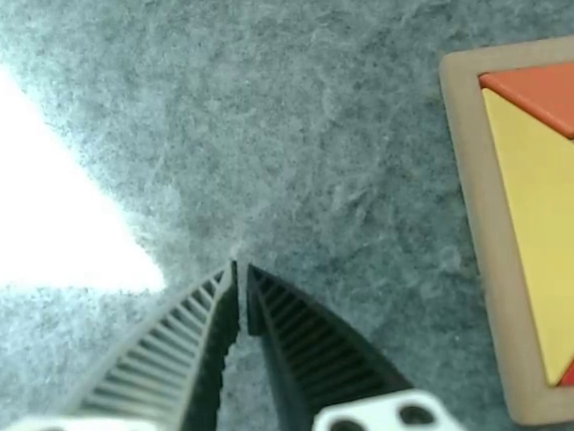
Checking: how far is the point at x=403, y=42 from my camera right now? Estimated at 6.6 in.
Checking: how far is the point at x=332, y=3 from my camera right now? Estimated at 6.7 in.
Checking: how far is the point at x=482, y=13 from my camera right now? Estimated at 6.5 in.
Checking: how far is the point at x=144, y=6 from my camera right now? Estimated at 6.9 in.
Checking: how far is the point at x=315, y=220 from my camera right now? Estimated at 6.2 in.
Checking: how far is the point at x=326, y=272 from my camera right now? Estimated at 6.1 in.
